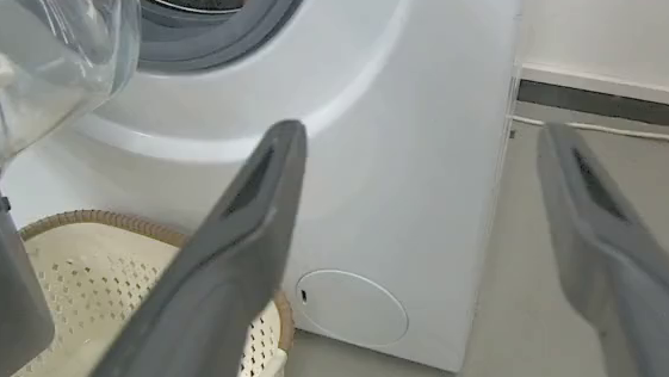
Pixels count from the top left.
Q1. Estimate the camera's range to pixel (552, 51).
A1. 88.7 cm.

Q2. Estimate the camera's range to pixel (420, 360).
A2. 60.3 cm.

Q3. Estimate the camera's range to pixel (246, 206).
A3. 9.0 cm.

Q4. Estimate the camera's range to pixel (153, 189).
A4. 57.0 cm.

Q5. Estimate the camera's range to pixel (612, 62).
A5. 86.2 cm.

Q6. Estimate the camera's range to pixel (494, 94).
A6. 36.8 cm.

